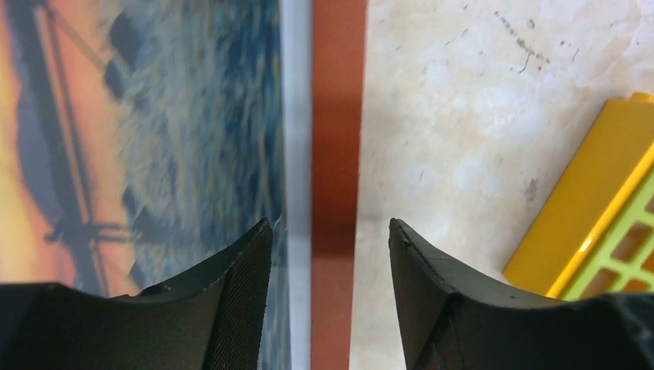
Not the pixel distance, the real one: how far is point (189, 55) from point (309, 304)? Best guess: 133 mm.
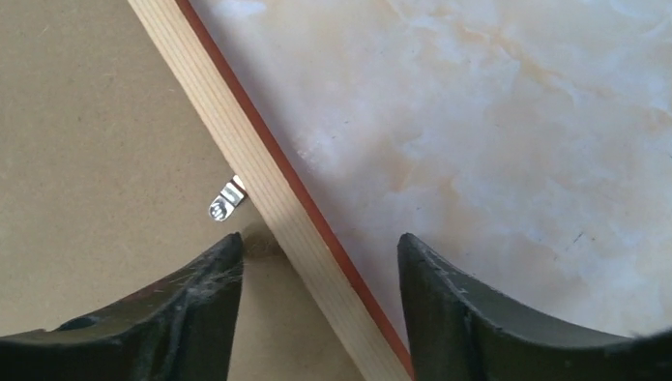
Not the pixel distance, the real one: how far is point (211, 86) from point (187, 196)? Best guess: 42 mm.
